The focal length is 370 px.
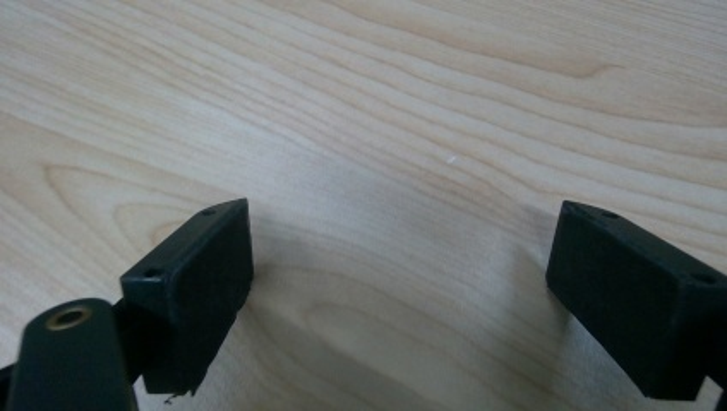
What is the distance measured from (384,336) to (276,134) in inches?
2.92

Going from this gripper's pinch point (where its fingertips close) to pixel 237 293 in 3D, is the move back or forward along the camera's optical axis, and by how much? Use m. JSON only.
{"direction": "back", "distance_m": 0.021}

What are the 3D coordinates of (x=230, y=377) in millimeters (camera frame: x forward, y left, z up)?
(92, 33, -43)

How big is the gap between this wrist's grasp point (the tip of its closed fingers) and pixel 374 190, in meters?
0.01

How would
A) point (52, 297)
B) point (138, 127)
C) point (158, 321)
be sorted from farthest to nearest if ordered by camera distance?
1. point (138, 127)
2. point (52, 297)
3. point (158, 321)

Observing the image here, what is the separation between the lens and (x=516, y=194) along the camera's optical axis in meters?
0.12

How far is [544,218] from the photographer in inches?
4.39

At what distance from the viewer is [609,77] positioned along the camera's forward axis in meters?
0.14

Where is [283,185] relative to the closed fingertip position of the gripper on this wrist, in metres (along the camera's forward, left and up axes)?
(0.005, 0.034, 0.013)

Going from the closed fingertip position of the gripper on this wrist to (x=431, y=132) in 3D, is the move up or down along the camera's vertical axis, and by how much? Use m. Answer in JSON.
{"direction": "up", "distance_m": 0.031}

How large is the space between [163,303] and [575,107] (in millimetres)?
139

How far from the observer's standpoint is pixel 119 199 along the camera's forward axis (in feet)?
0.38

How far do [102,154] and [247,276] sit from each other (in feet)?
0.23

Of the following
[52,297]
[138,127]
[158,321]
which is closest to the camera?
[158,321]

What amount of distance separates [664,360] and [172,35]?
0.600ft

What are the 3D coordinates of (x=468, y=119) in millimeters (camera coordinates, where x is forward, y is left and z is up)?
(129, -37, 30)

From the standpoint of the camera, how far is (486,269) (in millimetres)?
104

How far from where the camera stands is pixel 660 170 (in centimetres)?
11.9

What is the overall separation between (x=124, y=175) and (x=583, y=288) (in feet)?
0.44

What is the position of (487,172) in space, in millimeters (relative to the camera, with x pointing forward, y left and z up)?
(119, -40, 11)

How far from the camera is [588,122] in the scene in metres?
0.13

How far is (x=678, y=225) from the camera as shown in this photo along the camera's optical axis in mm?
110

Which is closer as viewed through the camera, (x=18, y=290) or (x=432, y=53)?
(x=18, y=290)

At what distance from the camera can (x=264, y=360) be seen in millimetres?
94

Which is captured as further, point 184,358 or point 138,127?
point 138,127

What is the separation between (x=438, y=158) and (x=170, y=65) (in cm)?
10.8

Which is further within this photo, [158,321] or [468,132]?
[468,132]
